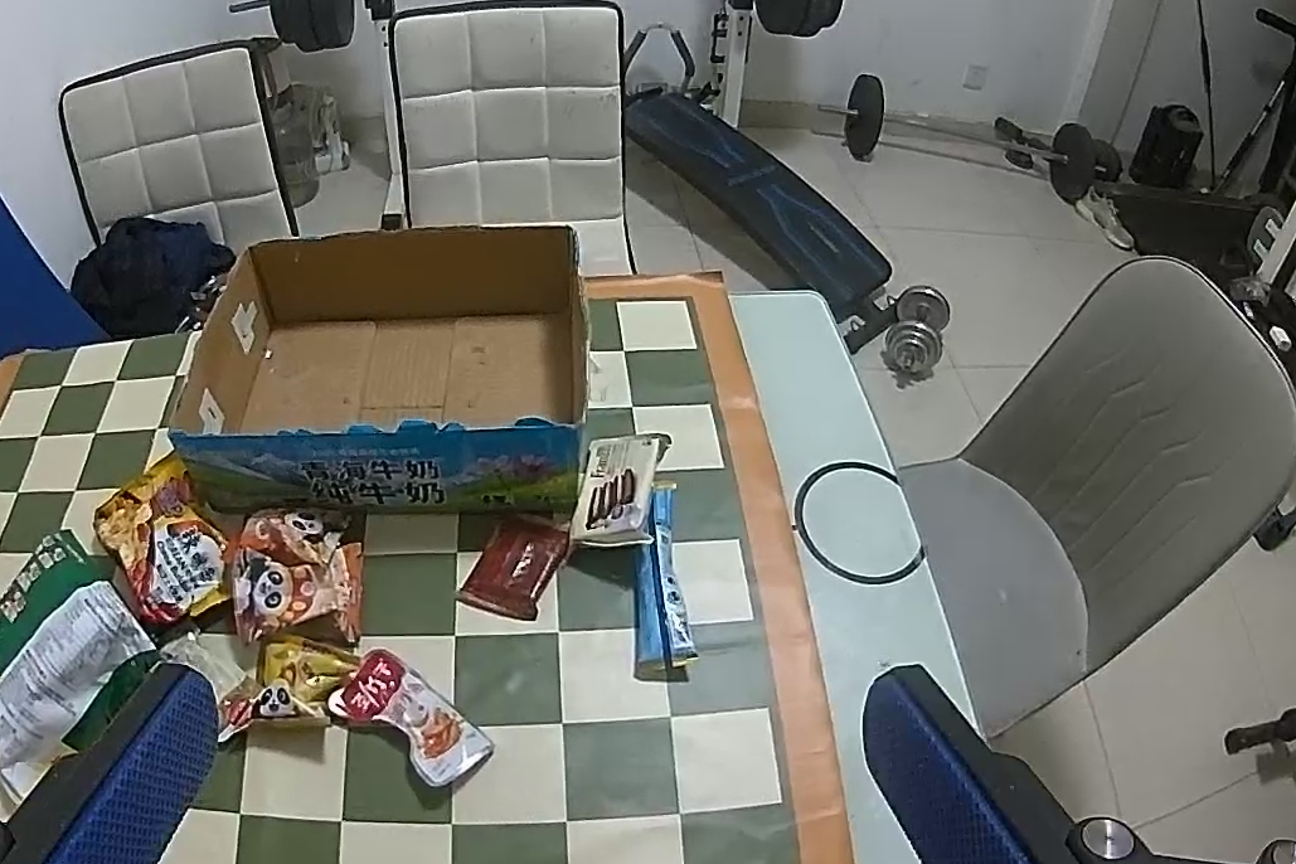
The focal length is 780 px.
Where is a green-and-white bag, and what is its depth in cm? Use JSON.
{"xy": [56, 664], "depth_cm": 47.7}
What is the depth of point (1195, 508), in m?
0.67
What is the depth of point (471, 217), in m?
1.38
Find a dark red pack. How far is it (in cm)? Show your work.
Position in the image: (522, 563)
Endpoints: (491, 614), (543, 517)
Size in the image = √((543 − 491)² + (614 − 517)²) = 110 px
Actual size ≈ 9.0 cm
Distance from the camera = focal length × actual size / size in the image = 780 × 9.0 / 110 = 63.8 cm
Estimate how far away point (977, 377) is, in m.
1.71
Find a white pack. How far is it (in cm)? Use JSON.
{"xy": [619, 490], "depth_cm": 61.3}
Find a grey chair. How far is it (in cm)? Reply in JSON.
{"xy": [1126, 462], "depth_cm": 78.1}
